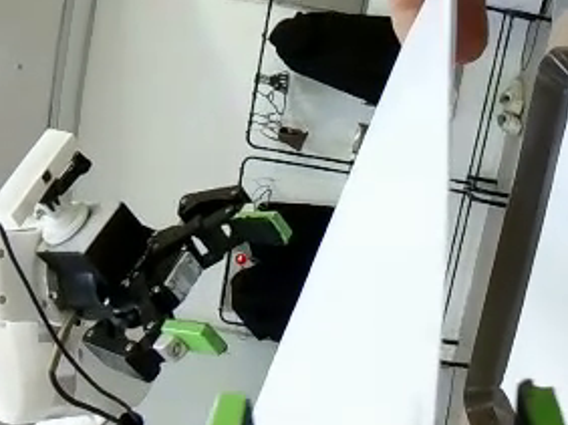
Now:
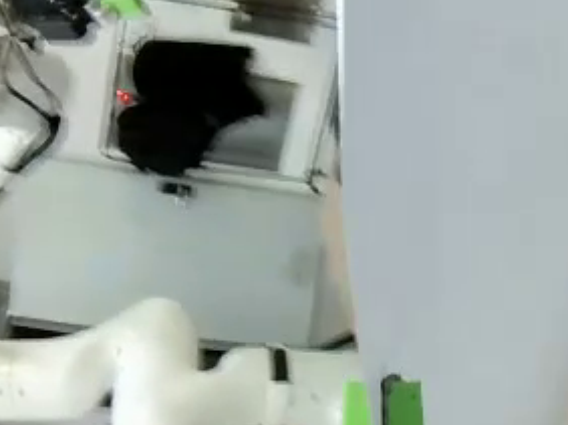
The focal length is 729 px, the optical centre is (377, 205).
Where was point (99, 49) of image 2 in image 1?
hidden
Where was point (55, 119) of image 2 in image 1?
[128, 413]
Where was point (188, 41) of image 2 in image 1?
[303, 204]
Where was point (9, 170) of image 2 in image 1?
out of view
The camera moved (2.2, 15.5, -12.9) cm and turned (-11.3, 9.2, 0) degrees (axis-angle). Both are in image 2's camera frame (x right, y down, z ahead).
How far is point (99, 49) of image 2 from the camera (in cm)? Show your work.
Match in image 1: hidden, so can't triangulate
Estimated depth: about 447.3 cm
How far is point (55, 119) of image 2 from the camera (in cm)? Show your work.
Match in image 1: (128, 413)
Lens distortion: too large to triangulate
Estimated depth: about 70.8 cm
